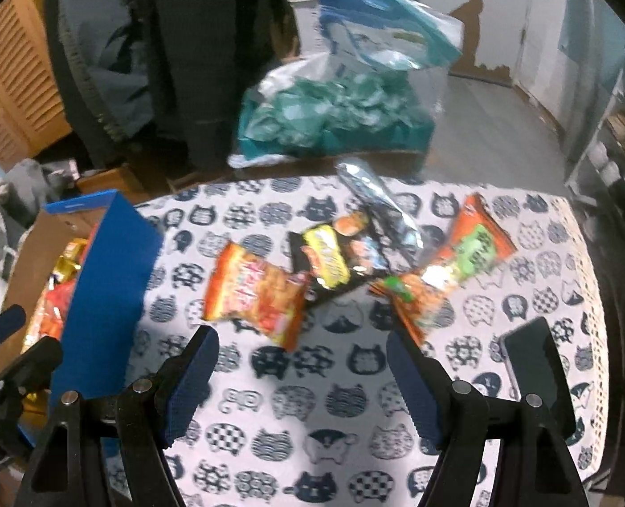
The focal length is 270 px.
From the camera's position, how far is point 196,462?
0.197m

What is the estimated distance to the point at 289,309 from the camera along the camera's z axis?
0.850 ft

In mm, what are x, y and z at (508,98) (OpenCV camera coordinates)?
(1113, -880, 1072)

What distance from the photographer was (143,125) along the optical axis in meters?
0.502

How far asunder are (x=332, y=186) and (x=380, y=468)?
315 millimetres

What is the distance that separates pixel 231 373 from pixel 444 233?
285mm

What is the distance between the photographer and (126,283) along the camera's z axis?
0.262m

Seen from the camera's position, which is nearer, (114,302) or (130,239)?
(114,302)

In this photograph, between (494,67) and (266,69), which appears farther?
(494,67)

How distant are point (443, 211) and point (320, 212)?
0.152 metres

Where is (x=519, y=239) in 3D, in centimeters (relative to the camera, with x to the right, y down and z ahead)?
(26.8, -2.0, 28.1)

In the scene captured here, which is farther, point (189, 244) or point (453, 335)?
point (189, 244)

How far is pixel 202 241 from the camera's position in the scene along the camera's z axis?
32.2cm

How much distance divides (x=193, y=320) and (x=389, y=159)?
41.1cm

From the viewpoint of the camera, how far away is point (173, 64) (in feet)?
1.055

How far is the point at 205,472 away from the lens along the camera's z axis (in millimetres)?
192

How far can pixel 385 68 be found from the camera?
31.6 centimetres

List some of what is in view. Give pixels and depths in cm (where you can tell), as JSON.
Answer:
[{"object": "orange-and-green pack", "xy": [448, 267], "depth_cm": 22.7}, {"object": "crinkled silver wrapper", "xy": [377, 196], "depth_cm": 29.2}, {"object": "orange pack", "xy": [255, 294], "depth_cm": 24.4}, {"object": "black-and-yellow pack", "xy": [337, 254], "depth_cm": 28.0}, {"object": "dark phone", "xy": [537, 374]}]
